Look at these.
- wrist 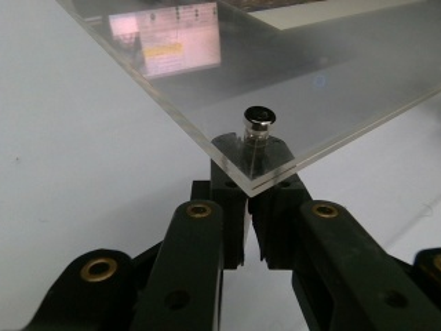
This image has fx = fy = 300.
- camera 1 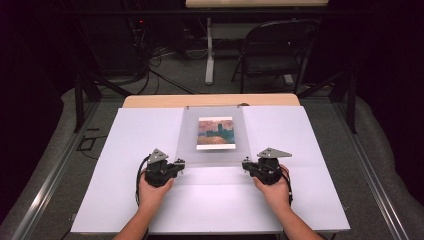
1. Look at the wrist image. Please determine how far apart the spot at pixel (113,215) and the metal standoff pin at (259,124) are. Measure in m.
That's roughly 0.078 metres.
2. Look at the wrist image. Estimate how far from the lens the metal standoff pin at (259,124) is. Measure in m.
It's 0.090 metres away.
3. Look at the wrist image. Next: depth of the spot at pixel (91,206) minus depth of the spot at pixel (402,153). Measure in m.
Estimated -0.066 metres.
